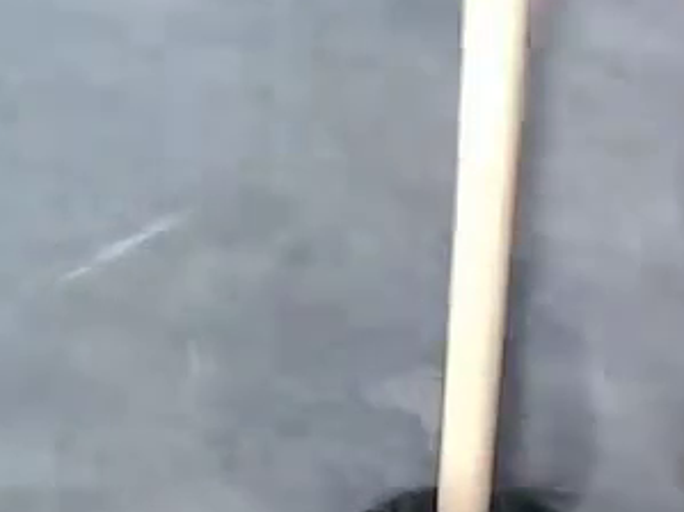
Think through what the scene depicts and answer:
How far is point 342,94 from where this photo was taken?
101 millimetres

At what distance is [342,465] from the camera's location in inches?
4.46

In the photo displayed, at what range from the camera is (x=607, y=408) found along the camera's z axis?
10.9cm

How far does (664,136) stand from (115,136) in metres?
0.053

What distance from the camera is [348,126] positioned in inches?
4.02

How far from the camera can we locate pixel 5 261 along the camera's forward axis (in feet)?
0.357

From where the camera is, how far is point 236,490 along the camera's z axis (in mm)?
115

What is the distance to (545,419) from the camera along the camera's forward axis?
11.0 centimetres

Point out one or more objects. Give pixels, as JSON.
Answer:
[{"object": "chopstick", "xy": [490, 136]}]

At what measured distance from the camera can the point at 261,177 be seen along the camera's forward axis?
0.342 ft

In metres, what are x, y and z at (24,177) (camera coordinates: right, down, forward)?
(-0.030, -0.007, 0.106)

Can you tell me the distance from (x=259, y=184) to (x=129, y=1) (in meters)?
0.020

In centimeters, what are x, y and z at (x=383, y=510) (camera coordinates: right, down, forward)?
(0.4, 2.8, 11.3)

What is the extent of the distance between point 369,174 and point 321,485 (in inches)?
1.40
